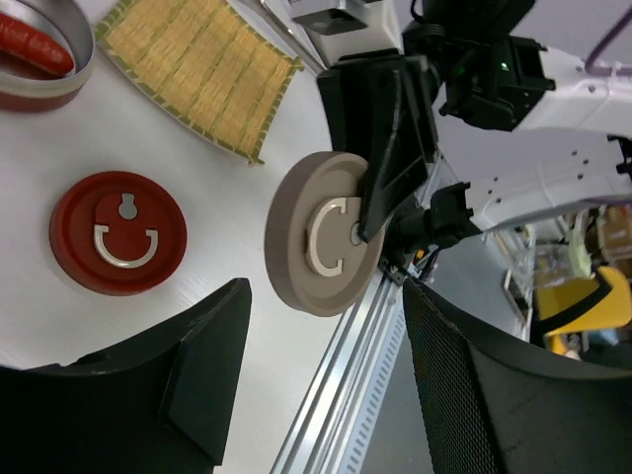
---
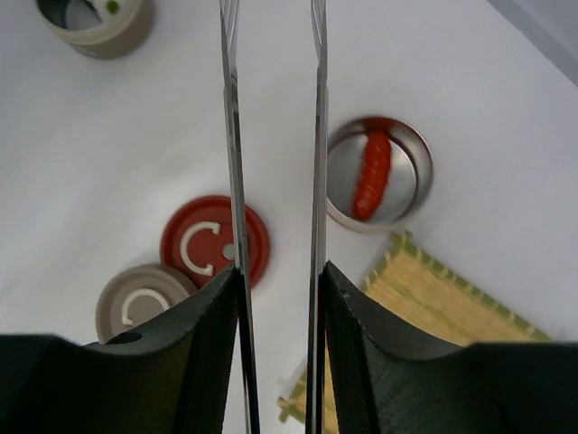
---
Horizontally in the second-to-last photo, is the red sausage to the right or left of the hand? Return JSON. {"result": "left"}
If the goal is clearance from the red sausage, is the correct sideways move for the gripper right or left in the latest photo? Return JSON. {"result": "left"}
